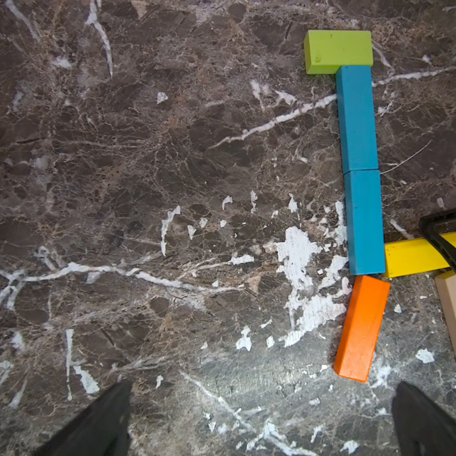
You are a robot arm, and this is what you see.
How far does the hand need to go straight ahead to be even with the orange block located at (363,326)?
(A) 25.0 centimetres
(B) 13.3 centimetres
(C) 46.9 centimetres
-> (B) 13.3 centimetres
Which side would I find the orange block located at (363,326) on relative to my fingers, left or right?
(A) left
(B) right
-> (B) right
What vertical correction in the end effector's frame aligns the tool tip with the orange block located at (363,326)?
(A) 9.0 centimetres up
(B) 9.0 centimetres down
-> (B) 9.0 centimetres down
